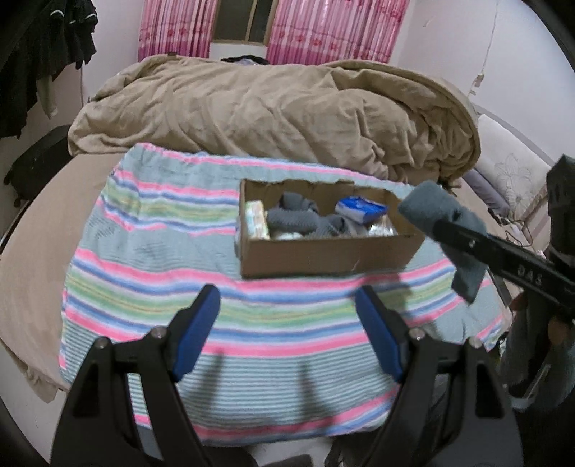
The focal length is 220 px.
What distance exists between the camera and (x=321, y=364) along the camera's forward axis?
0.198 metres

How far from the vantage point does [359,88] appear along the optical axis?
1.649 ft

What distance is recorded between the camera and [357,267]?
0.927 feet

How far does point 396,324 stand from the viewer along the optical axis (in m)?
0.080

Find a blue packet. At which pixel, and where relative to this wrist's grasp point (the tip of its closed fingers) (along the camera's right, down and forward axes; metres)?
(361, 209), offset (0.102, -0.066, 0.157)

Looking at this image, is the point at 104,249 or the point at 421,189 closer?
the point at 421,189

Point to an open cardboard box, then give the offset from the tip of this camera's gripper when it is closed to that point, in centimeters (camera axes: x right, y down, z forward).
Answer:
[323,255], offset (4.3, -0.9, 11.6)

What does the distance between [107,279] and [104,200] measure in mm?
146

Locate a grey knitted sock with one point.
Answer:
(431, 208)

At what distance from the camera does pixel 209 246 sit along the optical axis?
0.920 feet

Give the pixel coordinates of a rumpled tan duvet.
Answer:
(287, 111)

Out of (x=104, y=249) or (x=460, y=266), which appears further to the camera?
(x=104, y=249)

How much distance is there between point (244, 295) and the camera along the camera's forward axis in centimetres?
23.7

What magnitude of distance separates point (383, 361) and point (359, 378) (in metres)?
0.161

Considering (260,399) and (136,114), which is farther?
(136,114)

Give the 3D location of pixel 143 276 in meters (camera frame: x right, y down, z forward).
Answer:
(-0.179, 0.055, 0.231)

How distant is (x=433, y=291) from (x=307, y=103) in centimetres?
45.6

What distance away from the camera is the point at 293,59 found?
2013mm

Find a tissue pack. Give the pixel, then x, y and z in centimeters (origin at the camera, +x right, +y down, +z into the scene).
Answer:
(256, 219), at (-3.4, -1.5, 25.0)

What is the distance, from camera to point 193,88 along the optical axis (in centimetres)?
44.2

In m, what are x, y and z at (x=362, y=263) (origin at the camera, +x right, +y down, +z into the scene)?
(0.101, 0.041, 0.278)

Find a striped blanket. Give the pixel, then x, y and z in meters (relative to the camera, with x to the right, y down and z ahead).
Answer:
[151,272], at (-0.171, 0.051, 0.238)

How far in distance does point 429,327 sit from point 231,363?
0.270 m
